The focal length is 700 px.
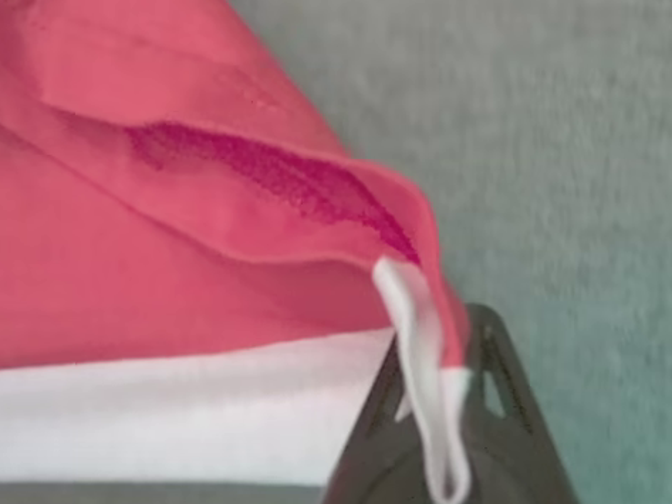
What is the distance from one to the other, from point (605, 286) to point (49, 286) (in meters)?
0.123

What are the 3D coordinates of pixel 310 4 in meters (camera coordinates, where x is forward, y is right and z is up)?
(0.164, -0.005, 0.056)

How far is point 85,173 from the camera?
167 mm

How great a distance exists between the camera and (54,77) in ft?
0.520

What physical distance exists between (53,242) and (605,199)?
4.86 inches

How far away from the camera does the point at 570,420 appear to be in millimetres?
136

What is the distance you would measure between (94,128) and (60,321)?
4.3 centimetres

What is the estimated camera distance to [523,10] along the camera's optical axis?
147 mm

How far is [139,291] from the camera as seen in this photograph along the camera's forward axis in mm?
159

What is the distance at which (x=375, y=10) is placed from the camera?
0.519ft

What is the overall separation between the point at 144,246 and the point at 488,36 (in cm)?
8.8

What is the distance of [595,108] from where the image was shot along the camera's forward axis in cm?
14.0

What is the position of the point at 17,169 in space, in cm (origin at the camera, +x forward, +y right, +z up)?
(17.7, -7.4, 1.9)

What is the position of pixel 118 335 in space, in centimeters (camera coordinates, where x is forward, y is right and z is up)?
(15.8, -4.6, -1.8)

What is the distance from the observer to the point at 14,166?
0.582ft

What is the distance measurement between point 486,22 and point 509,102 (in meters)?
0.019

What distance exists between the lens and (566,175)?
140 mm
